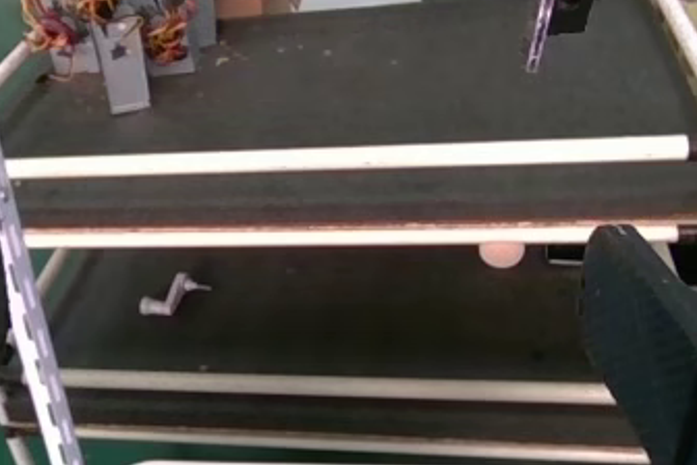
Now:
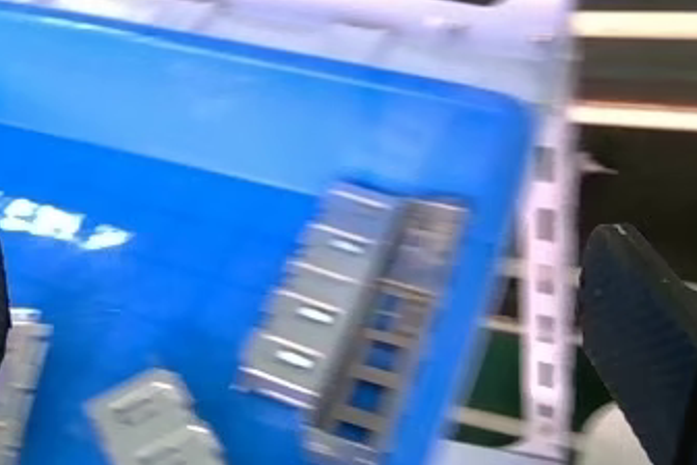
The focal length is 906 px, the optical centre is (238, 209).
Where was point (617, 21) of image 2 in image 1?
[157, 161]
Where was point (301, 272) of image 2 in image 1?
out of view
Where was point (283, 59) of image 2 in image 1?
out of view
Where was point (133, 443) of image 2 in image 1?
out of view
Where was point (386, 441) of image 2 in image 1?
out of view
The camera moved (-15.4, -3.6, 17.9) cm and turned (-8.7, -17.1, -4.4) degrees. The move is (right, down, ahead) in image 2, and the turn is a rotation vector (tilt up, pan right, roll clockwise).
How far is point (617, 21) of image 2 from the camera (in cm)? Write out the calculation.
In image 1: (157, 161)
Lens distortion: small
With the camera's turn undone = (157, 161) rotated by (8.7, 17.1, 4.4) degrees = (441, 22)
Disparity in x = 441 - 617 = -176 px
Pixels from centre = 441 - 238 = 203 px
Depth = (focal length * move right - pixels from centre * move ahead) / disparity = (906 * (-15.4) - 203 * 17.9) / (-176) = (-13952.4 - 3633.7) / (-176) = -17586.1 / (-176) = 99.9 cm
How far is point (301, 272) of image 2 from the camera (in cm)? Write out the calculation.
In image 1: out of view, so can't triangulate
Depth by eye ≈ 38.4 cm
